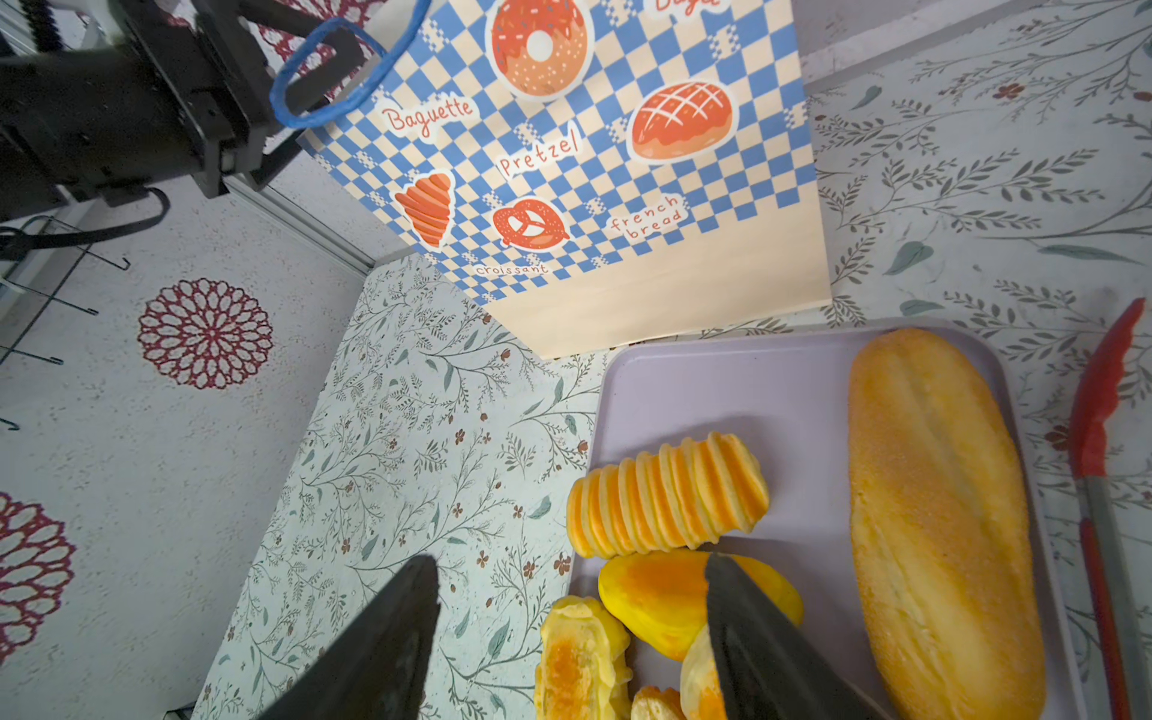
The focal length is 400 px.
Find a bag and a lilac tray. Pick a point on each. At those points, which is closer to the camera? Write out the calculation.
Bag: pixel (578, 146), depth: about 22.8 cm
Lilac tray: pixel (762, 388), depth: about 30.9 cm
Depths: 22.8 < 30.9
Closer to the camera: bag
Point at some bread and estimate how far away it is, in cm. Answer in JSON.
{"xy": [942, 551], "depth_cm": 18.5}
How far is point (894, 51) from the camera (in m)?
0.379
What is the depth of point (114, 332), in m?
0.570
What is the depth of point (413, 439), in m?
0.522
